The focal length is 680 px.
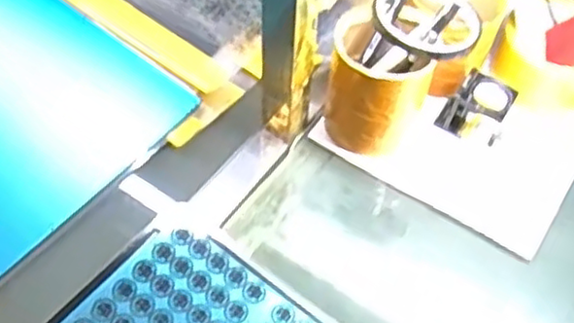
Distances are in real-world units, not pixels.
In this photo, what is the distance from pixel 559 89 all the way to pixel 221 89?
0.301 metres

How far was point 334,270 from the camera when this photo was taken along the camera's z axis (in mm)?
519

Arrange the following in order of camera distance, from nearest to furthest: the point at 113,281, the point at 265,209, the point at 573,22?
the point at 113,281
the point at 265,209
the point at 573,22

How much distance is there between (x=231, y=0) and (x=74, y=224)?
0.884 ft

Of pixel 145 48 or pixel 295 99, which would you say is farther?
pixel 145 48

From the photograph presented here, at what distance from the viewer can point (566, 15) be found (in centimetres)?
61.7

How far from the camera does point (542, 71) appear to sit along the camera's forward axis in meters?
0.598

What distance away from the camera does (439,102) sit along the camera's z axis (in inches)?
24.14

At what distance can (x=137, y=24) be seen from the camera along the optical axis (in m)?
0.646

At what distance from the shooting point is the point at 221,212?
549mm

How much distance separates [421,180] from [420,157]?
0.023 metres

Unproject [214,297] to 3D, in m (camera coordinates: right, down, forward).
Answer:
(-0.054, 0.101, 0.500)

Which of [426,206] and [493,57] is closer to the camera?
[426,206]

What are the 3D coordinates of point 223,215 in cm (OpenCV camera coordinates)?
(-5.1, 4.4, 54.8)

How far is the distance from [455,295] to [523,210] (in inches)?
4.11

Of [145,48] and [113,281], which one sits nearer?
[113,281]

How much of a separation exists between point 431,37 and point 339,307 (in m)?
0.218

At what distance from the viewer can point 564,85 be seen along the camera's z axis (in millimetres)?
594

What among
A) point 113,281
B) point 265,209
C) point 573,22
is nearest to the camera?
point 113,281

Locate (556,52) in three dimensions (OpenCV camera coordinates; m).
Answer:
(0.241, -0.098, 0.599)

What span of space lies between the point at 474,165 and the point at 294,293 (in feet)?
0.655

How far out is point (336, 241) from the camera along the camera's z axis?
0.536 metres

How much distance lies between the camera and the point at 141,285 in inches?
19.77
